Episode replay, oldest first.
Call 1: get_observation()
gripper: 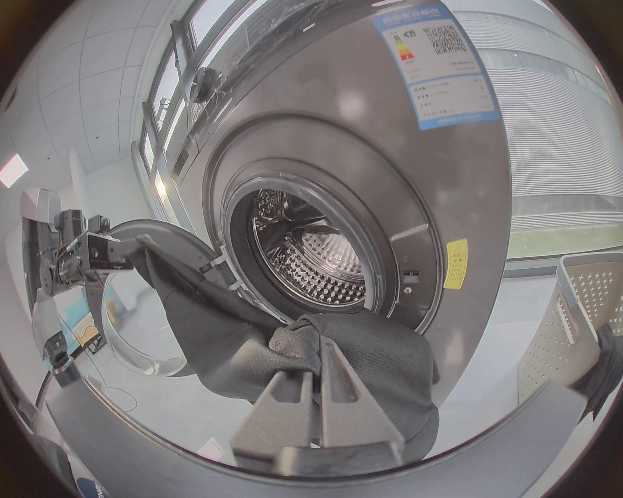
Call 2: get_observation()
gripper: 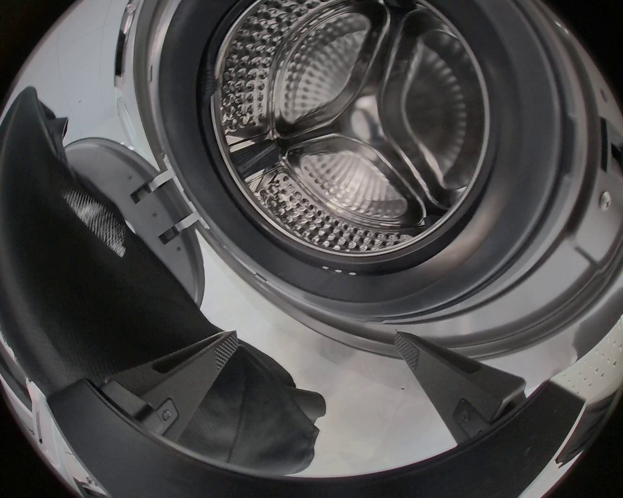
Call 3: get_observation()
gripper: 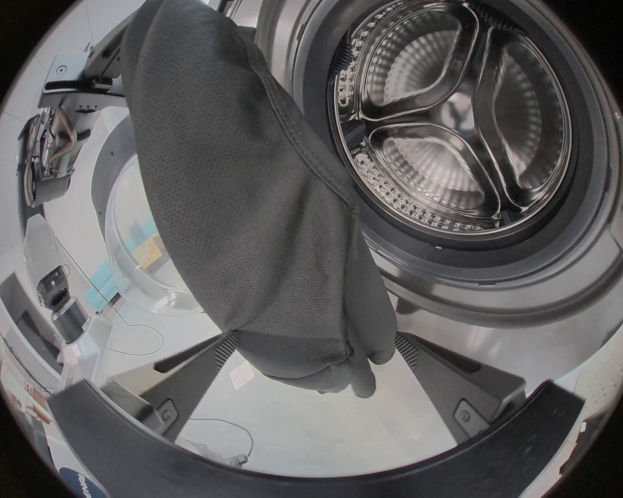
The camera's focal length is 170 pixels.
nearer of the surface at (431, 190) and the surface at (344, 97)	the surface at (344, 97)
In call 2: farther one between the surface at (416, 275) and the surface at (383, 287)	the surface at (383, 287)
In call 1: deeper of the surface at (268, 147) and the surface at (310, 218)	the surface at (310, 218)
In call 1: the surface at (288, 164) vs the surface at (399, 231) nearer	the surface at (399, 231)
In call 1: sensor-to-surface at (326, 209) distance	18.4 cm
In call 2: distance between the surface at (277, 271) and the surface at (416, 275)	16.4 cm
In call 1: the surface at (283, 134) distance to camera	16.5 cm
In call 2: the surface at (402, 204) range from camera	35.1 cm
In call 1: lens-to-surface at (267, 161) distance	19.9 cm
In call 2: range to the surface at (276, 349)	46.5 cm
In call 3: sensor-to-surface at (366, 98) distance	34.1 cm
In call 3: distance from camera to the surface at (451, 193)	33.4 cm
